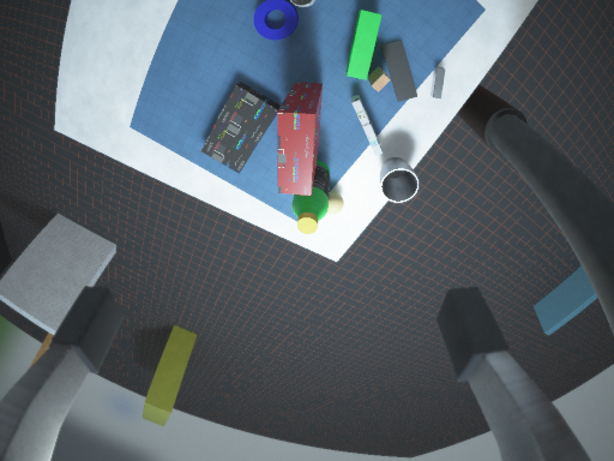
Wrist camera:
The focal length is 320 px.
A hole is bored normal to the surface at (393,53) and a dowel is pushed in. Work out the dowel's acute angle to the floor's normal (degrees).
0 degrees
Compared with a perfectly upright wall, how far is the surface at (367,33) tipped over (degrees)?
90 degrees
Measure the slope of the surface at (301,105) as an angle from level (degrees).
90 degrees
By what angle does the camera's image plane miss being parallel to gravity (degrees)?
51 degrees
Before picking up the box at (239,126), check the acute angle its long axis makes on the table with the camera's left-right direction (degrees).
56 degrees
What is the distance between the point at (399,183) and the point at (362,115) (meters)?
0.15 m
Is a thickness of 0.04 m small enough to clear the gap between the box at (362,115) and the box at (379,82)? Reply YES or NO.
NO
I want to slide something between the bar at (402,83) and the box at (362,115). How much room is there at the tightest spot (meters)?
0.06 m
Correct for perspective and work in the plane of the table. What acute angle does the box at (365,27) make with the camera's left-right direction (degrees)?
81 degrees
